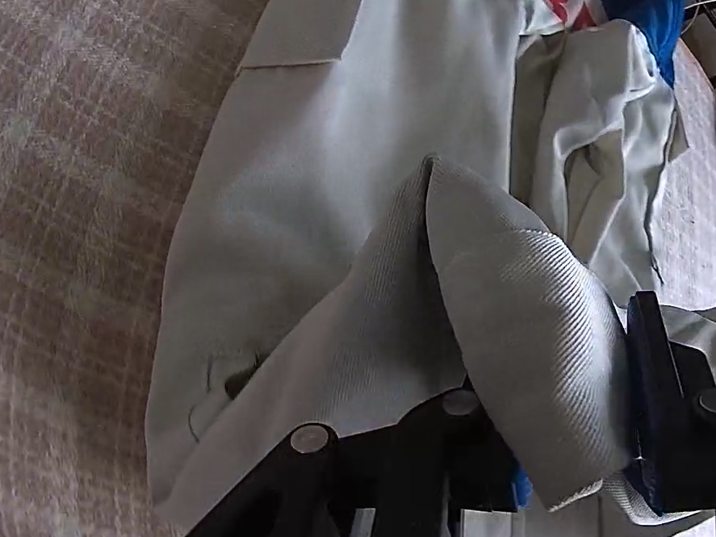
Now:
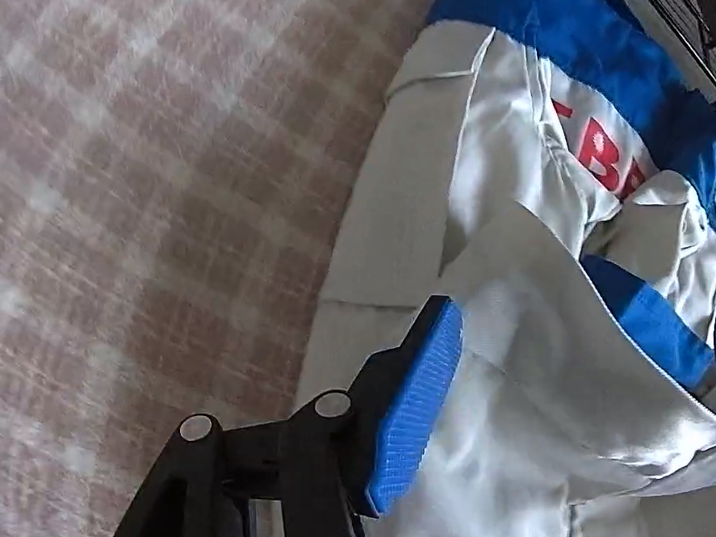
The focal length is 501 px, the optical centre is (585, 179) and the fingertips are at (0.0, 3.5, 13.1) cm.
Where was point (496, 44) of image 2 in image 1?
out of view
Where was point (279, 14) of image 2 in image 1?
out of view
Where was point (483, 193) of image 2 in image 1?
out of view
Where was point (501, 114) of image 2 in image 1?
out of view
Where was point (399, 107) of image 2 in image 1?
out of view
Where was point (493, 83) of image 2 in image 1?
out of view
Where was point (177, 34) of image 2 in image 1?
out of view
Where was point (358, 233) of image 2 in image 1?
[279, 8]
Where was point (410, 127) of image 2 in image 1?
out of view
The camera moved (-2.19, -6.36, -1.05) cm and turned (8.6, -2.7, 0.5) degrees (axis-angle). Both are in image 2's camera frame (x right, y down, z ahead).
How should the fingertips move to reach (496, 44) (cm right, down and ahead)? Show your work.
In image 1: out of view, so can't triangulate
Estimated depth ≈ 24.6 cm
Right of the camera ≈ -4.6 cm
Down from the camera ≈ -6.9 cm
Offset = (right, down, depth) − fingertips = (-4.6, -6.9, 24.6) − (0.0, 3.5, 13.1) = (-4.6, -10.4, 11.5) cm
Would the fingertips close on that exact spot? no
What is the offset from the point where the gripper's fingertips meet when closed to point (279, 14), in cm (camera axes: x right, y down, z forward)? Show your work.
In image 1: out of view, so can't triangulate
Estimated depth ≈ 20.6 cm
Right of the camera ≈ -15.3 cm
Down from the camera ≈ -8.3 cm
Offset = (right, down, depth) − fingertips = (-15.3, -8.3, 20.6) − (0.0, 3.5, 13.1) = (-15.3, -11.8, 7.5) cm
Would the fingertips close on that exact spot? no
